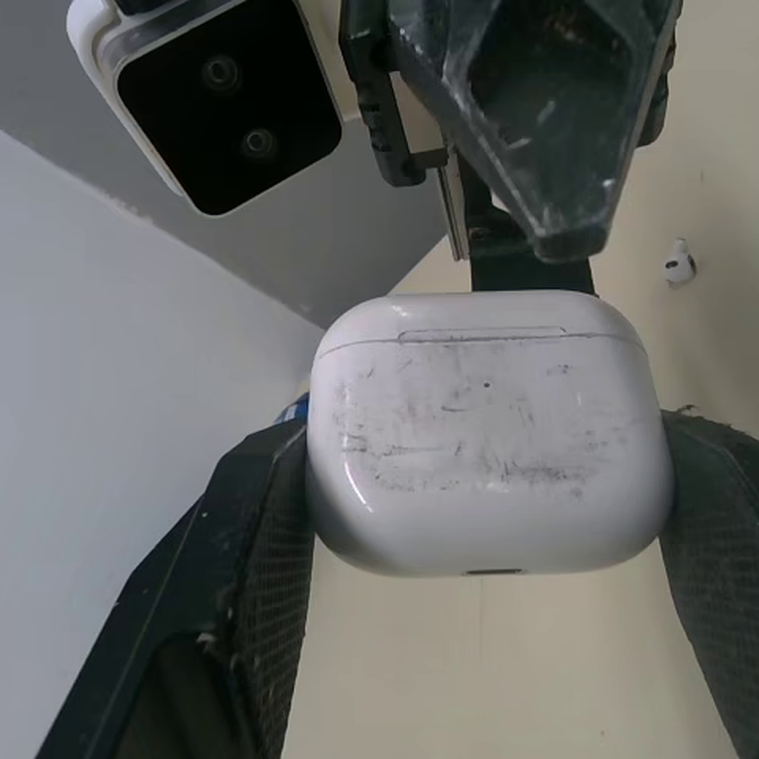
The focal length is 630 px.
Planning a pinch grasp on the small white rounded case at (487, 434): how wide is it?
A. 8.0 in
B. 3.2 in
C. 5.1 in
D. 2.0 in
D

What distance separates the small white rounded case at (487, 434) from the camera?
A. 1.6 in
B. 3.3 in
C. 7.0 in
B

